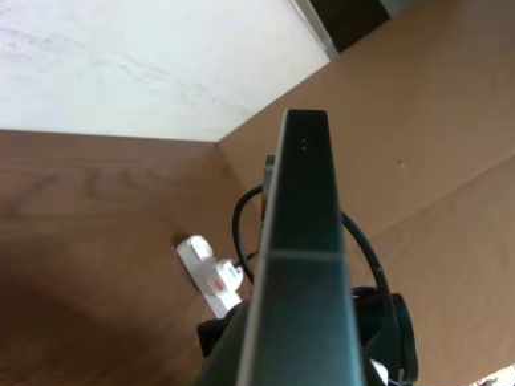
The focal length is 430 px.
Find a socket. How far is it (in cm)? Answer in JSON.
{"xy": [210, 275], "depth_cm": 66.1}
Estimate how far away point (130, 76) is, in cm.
56.8
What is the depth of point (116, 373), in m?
0.451
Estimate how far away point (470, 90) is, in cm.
93.6
